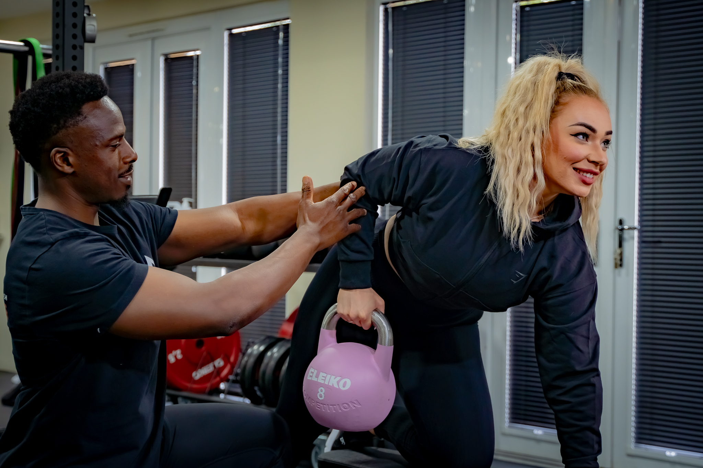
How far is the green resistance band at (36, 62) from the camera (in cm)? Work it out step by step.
Edges: (34, 38), (15, 94)
True size ~ 22.0 cm
Size in the image = sqrt((34 - 15)**2 + (94 - 38)**2) = 59 px
Focal length ~ 520 px
Distance from the camera = focal length * true size / size in the image = 520 * 22.0 / 59 = 193.9 cm
